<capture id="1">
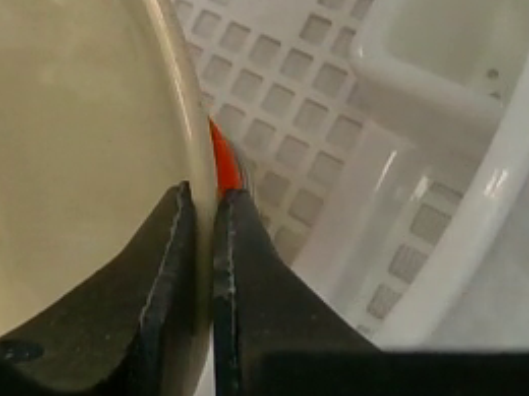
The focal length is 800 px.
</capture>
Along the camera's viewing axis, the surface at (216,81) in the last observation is 17.7 inches out.
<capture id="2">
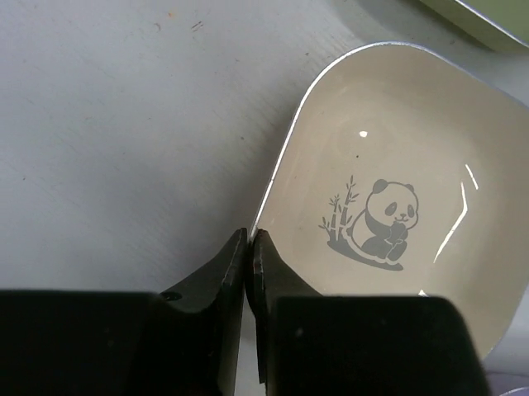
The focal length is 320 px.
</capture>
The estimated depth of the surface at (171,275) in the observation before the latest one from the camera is 4.0 inches.
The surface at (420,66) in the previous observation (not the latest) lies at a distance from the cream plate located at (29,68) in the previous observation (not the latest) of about 7.3 inches.
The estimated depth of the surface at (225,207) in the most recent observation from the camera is 6.8 inches.
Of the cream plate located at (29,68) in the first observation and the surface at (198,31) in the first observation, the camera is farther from the surface at (198,31) in the first observation.
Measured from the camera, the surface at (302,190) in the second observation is 6.9 inches away.
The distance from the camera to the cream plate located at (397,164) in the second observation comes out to 7.0 inches.
